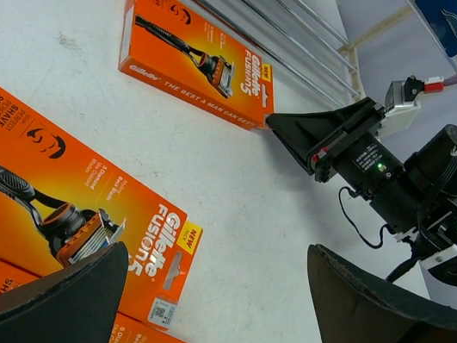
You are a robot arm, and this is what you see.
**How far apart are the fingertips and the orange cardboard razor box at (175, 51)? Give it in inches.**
About 10.5 in

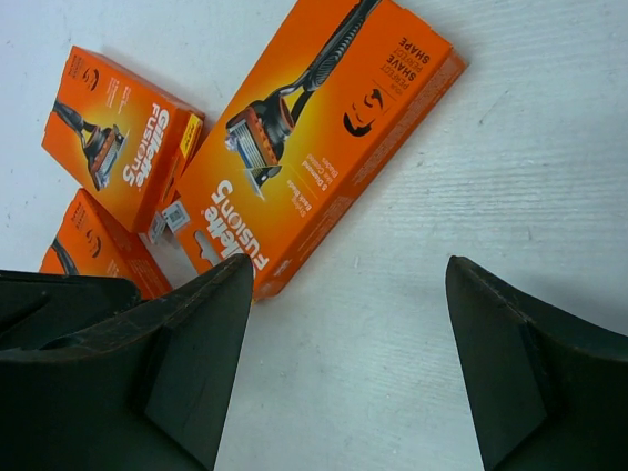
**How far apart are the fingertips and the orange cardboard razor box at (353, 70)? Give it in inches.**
About 4.5 in

